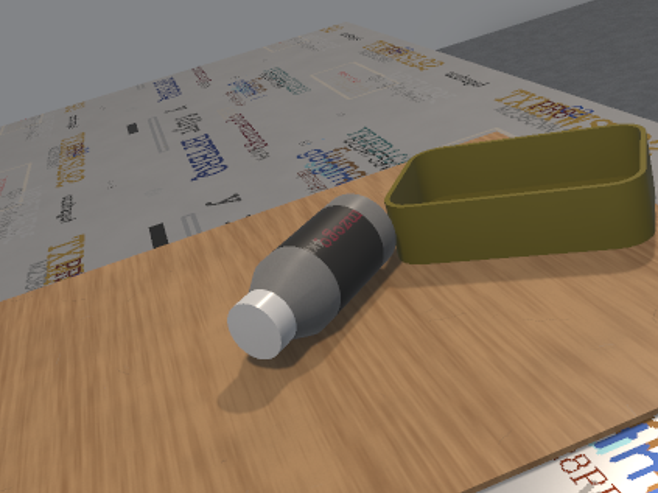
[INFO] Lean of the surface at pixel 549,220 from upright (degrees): 0
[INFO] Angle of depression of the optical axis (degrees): 23
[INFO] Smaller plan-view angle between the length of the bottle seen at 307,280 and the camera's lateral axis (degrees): 59
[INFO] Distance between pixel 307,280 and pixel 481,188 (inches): 6.8
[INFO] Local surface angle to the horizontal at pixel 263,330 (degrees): 90
